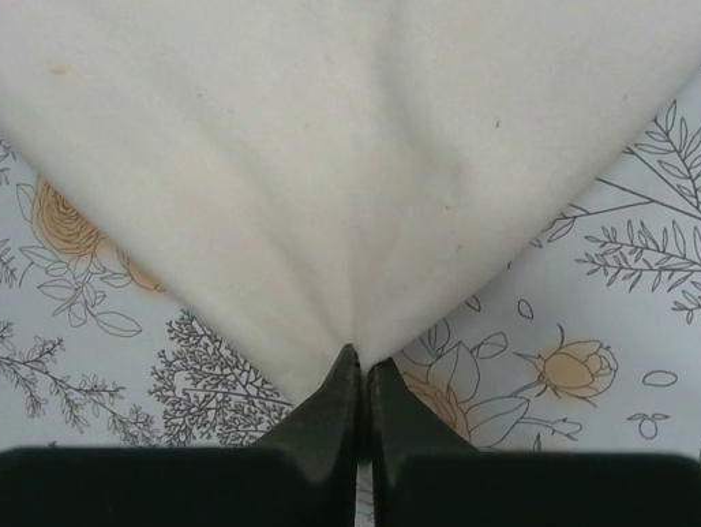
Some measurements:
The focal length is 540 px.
the spot at pixel (228, 216) observed depth:
0.163 m
farther object (the spot at pixel (116, 52) | the spot at pixel (503, 174)):
the spot at pixel (116, 52)
the spot at pixel (142, 257) vs the spot at pixel (548, 441) farther:
the spot at pixel (142, 257)
the spot at pixel (107, 186) distance to camera:
0.177 m
depth to the spot at pixel (698, 64):
0.135 m
